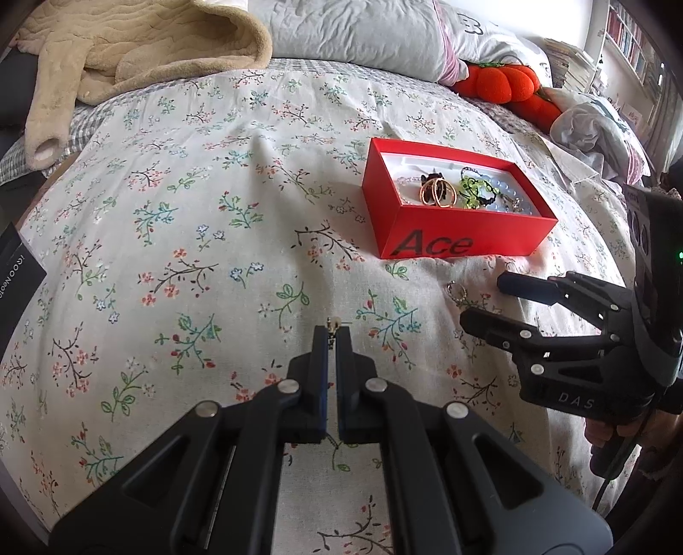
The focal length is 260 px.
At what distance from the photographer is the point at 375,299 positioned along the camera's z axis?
0.17m

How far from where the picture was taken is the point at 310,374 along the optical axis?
0.273 feet

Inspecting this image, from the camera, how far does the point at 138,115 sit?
327mm

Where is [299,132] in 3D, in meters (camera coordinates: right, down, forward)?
(-0.043, -0.192, 0.331)

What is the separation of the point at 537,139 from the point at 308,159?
0.58 meters

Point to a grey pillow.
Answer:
(350, 33)

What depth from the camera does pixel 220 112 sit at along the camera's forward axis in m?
0.35

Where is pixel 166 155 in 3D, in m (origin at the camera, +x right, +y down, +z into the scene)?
(-0.193, -0.134, 0.246)

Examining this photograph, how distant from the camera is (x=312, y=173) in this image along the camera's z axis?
9.97 inches

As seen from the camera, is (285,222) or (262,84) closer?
(285,222)

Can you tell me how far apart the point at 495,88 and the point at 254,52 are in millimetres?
708

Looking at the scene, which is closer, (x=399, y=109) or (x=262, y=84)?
(x=262, y=84)

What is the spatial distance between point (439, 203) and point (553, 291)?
0.12 meters

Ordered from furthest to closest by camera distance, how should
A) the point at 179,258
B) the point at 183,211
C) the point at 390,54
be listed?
the point at 390,54 > the point at 183,211 > the point at 179,258

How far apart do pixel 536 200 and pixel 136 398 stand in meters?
0.37

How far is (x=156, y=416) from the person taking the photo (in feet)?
0.35

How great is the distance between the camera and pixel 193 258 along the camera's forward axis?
174 mm

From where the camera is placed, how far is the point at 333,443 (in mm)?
118
